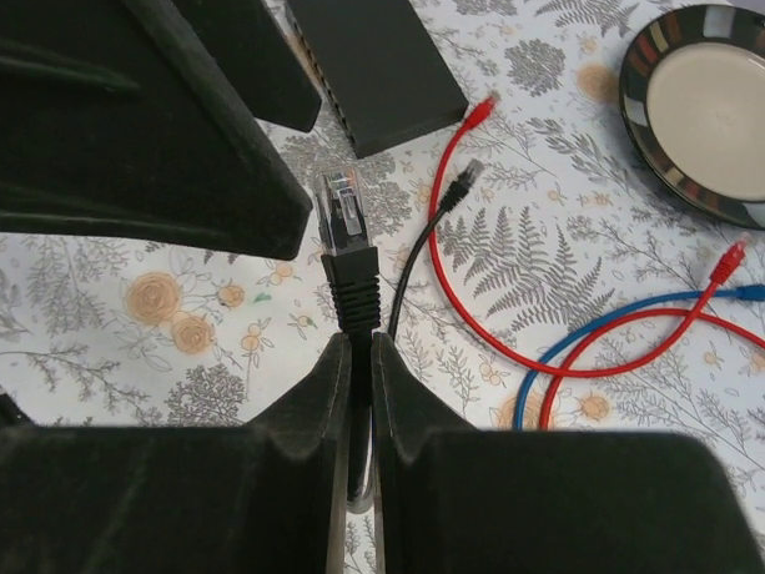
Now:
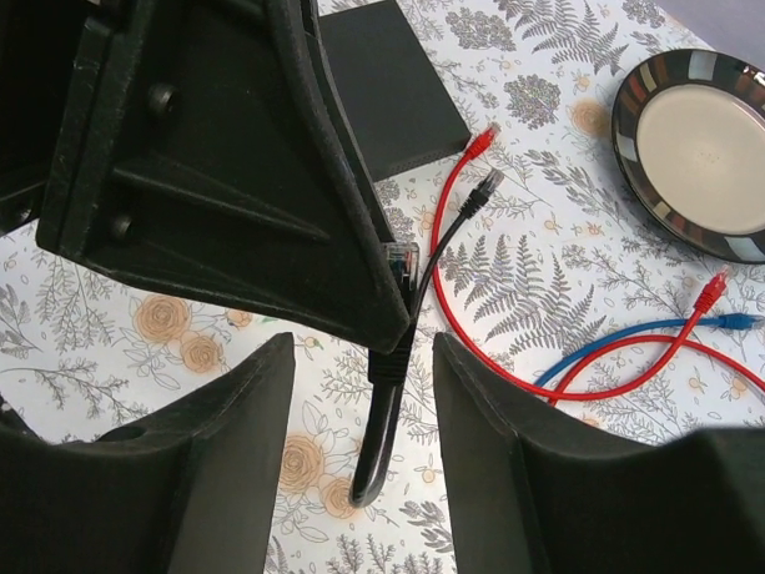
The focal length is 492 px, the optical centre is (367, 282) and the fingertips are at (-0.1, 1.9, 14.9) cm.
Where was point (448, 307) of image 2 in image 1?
[447, 283]
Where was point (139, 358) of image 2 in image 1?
[130, 340]
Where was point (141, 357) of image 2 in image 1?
[132, 339]
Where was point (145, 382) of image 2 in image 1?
[136, 364]
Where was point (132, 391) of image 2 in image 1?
[124, 373]
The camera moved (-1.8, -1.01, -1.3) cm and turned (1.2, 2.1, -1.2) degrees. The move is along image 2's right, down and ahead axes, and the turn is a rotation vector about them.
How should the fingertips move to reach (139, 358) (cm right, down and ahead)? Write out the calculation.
Match in image 1: (130, 340)
Lens distortion: small
With the camera's turn undone = (130, 340) rotated by (-1.2, -2.1, 1.2) degrees = (105, 346)
Parallax in x = 105 − 139 = -34 px
Pixels from centre = 105 − 367 = -262 px
Depth = (focal length × move right − pixels from centre × move ahead) / parallax = (492 × (-1.8) − (-262) × (-1.3)) / (-34) = (-885.6 − 340.6) / (-34) = -1226.2 / (-34) = 36.1 cm
Right of the camera ≈ -16.9 cm
Down from the camera ≈ 5.7 cm
From the fingertips = (right, down, depth) − fingertips = (-16.9, 5.7, 36.1) − (-0.1, 1.9, 14.9) = (-16.8, 3.8, 21.2) cm
Between the fingers? no
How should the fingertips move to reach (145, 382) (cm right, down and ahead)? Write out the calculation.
Match in image 1: (136, 364)
Lens distortion: small
With the camera's turn undone = (136, 364) rotated by (-1.2, -2.1, 1.2) degrees = (111, 371)
Parallax in x = 111 − 145 = -34 px
Pixels from centre = 111 − 367 = -256 px
Depth = (focal length × move right − pixels from centre × move ahead) / parallax = (492 × (-1.8) − (-256) × (-1.3)) / (-34) = (-885.6 − 332.8) / (-34) = -1218.4 / (-34) = 35.8 cm
Right of the camera = (x − centre x) × depth / focal length = (145 − 367) × 35.8 / 492 = -16.2 cm
Down from the camera = (y − centre y) × depth / focal length = (382 − 282) × 35.8 / 492 = 7.3 cm
From the fingertips = (right, down, depth) − fingertips = (-16.2, 7.3, 35.8) − (-0.1, 1.9, 14.9) = (-16.1, 5.4, 20.9) cm
Between the fingers? no
